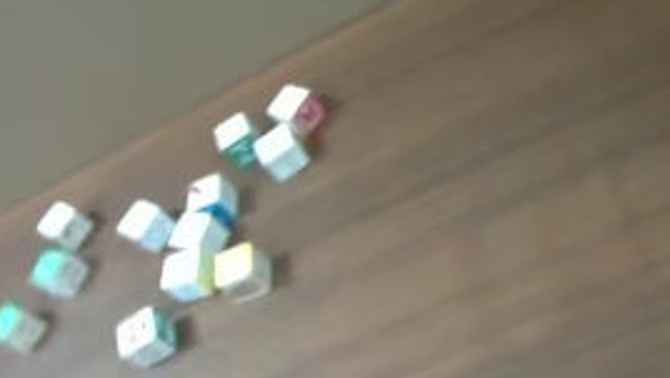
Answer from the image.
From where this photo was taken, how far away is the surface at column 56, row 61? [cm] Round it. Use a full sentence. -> The image puts the surface at column 56, row 61 at a depth of 77 centimeters.
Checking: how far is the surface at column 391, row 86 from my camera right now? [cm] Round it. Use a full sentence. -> The image puts the surface at column 391, row 86 at a depth of 71 centimeters.
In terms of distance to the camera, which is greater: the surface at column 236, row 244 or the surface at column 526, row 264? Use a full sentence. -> From the camera's viewpoint, the farther of the surface at column 236, row 244 and the surface at column 526, row 264 is the surface at column 236, row 244.
